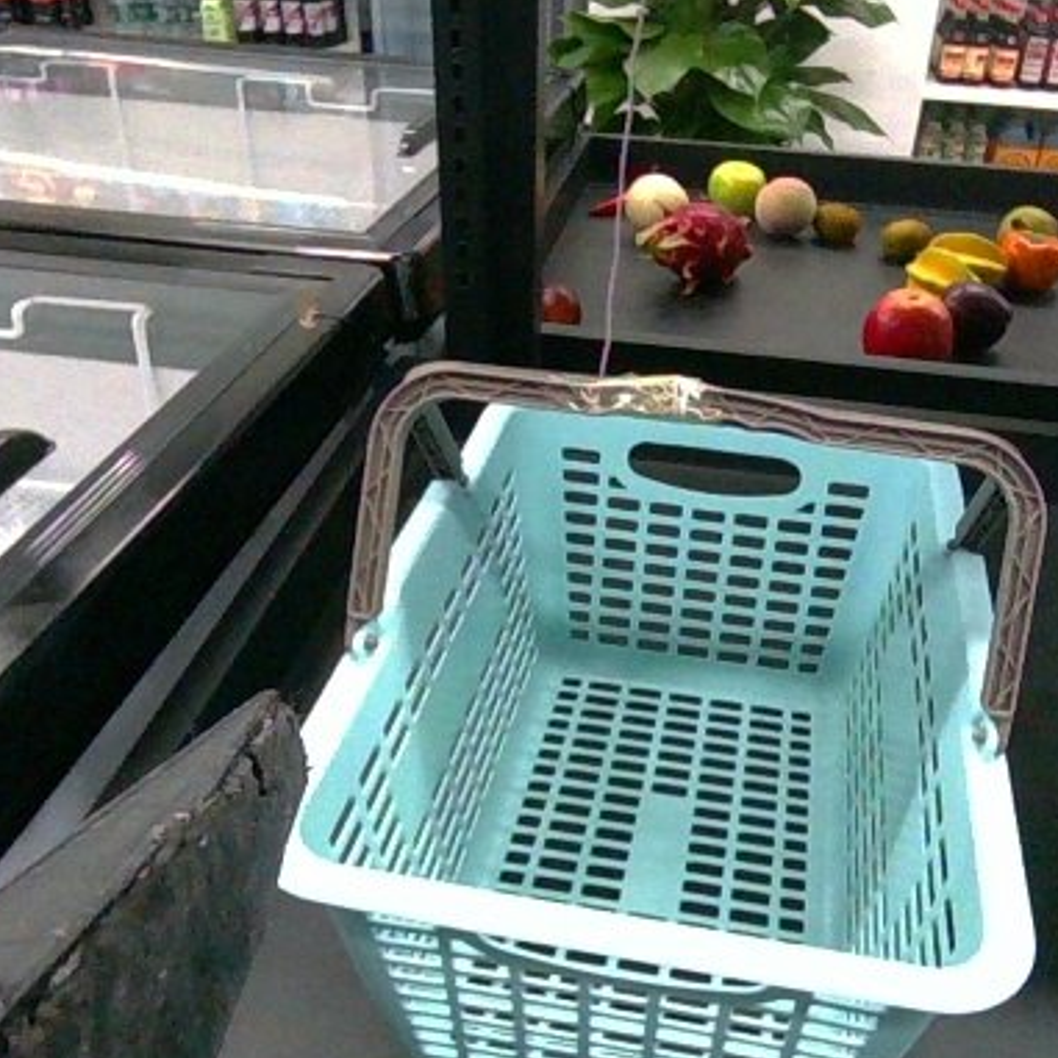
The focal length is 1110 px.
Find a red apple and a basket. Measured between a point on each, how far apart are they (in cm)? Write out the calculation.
Red apple: at (906, 323), depth: about 118.4 cm
Basket: at (653, 837), depth: about 65.5 cm
Offset in the image plane: about 48.9 cm
Depth offset = 118.4 - 65.5 = 52.9 cm
Total distance = sqrt(offset in the image plane^2 + depth offset^2) = sqrt(48.9^2 + 52.9^2) = 72.0 cm
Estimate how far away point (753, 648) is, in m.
0.754
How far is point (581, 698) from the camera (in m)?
0.751
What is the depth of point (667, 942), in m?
0.375
